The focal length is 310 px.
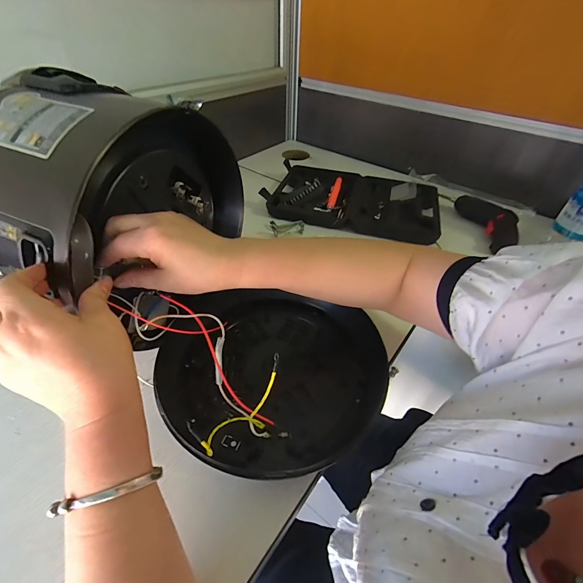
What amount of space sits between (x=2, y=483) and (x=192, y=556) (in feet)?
0.66

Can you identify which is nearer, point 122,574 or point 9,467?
point 122,574

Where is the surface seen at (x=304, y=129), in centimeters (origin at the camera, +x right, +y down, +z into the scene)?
(3.8, -48.0, 90.4)

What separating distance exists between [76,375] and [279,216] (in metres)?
0.48

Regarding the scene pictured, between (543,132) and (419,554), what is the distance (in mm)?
730

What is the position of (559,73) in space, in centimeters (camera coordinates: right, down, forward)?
(58.4, -47.5, 66.9)

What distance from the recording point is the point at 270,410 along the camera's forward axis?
1.096ft

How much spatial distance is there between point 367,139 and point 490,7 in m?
0.34

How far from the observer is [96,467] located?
0.18 metres

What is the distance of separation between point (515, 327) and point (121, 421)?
30.3 cm

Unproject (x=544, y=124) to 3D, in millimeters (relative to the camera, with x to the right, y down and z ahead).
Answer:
(475, -313, 576)

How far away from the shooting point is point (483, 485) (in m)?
0.21

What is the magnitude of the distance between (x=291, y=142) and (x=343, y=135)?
0.524 ft

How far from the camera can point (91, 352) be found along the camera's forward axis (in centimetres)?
20.1

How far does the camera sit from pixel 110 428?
195 mm

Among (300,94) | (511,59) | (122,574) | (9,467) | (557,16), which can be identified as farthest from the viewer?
(300,94)

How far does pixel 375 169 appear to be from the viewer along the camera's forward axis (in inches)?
32.50

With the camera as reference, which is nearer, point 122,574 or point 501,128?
point 122,574

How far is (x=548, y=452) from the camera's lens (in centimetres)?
18.8

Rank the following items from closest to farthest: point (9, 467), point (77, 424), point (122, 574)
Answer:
point (122, 574), point (77, 424), point (9, 467)

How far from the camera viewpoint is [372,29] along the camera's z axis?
749mm

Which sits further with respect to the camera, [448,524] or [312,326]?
[312,326]

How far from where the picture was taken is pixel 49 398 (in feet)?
0.66
